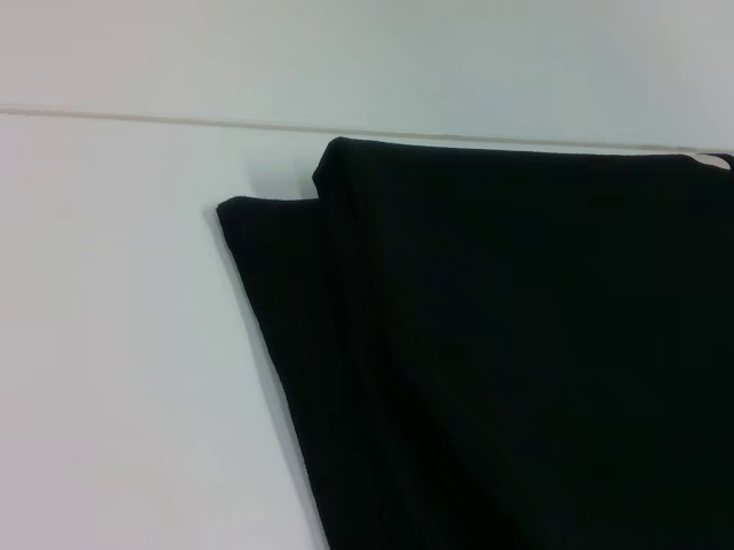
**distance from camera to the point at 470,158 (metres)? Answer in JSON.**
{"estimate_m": 0.360}

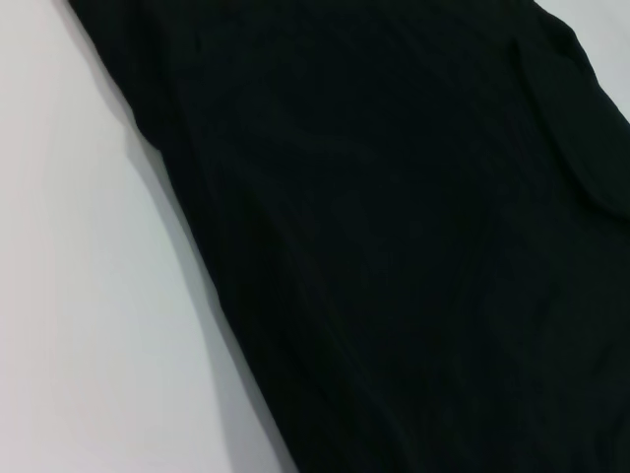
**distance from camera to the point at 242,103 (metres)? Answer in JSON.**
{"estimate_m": 0.295}

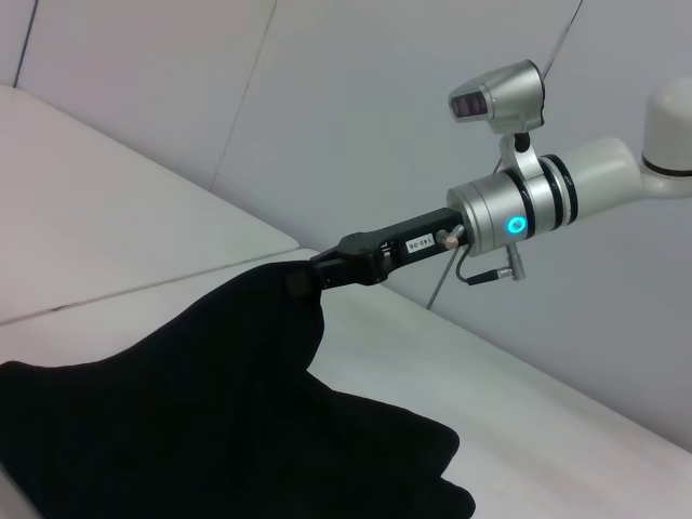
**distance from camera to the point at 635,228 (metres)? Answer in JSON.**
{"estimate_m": 0.823}

